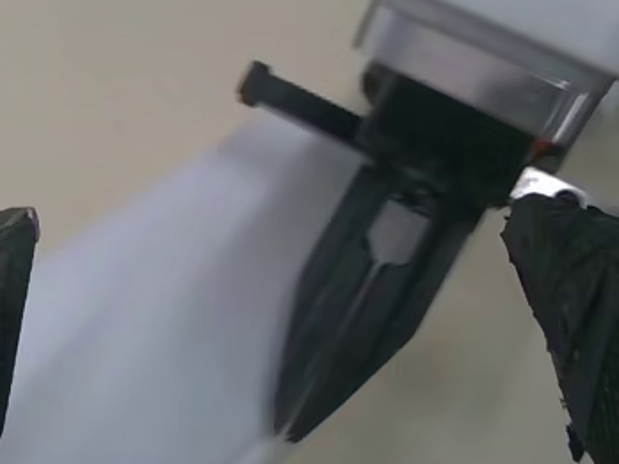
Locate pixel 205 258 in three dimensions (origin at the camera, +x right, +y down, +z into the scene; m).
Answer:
(-0.036, 0.009, 0.239)

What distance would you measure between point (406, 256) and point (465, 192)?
2.0 cm

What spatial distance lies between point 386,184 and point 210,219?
0.306 feet

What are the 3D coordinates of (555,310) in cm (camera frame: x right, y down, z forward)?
(3.0, 1.0, 9.3)

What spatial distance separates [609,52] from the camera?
0.412ft

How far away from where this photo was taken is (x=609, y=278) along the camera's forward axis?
0.269ft

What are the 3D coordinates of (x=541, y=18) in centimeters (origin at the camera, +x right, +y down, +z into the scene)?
(4.1, -3.8, 12.6)

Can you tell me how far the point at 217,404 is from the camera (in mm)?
205

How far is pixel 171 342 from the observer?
218mm

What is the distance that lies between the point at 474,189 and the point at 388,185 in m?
0.020

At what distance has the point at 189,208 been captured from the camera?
25.1 cm

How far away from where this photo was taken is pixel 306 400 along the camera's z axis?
0.559 feet

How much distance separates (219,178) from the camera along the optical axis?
262mm

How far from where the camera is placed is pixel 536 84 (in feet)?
0.442

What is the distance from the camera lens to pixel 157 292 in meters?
0.228
